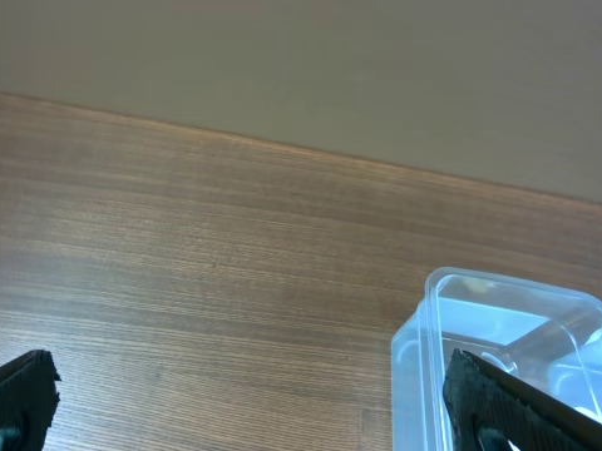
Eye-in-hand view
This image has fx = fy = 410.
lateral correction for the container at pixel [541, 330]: Right
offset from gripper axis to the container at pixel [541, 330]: Right 230 mm, down 143 mm
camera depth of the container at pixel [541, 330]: 322 mm
